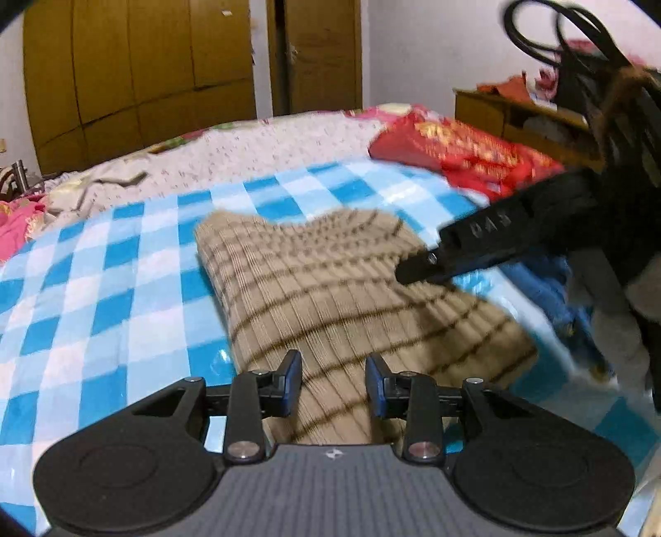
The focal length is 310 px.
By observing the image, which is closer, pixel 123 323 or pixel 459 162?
pixel 123 323

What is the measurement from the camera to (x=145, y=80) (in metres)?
1.417

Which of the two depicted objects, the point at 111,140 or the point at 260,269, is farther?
the point at 111,140

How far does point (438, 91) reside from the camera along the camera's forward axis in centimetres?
200.6

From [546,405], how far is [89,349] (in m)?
0.392

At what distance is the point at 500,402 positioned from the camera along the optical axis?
0.260ft

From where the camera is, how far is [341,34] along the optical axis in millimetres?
2220

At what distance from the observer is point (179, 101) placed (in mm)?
1636

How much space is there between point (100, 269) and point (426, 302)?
37.2 cm

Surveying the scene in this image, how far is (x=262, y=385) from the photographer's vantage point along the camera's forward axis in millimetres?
103

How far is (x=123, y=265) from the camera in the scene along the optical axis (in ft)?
1.022

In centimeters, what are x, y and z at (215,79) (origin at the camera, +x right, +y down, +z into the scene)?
(-81.6, -144.4, 167.4)

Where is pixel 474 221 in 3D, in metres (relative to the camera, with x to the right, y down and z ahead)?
(0.065, -0.030, 0.129)

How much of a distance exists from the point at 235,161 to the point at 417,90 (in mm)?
2321

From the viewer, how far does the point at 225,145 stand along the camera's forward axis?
0.709 meters

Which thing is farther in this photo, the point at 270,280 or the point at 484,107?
the point at 484,107

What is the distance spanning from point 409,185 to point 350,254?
0.756 ft

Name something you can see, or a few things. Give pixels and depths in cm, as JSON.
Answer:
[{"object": "tan striped sweater", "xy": [331, 289], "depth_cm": 19.7}, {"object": "blue-and-white checked sheet", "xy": [103, 289], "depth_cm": 28.0}]
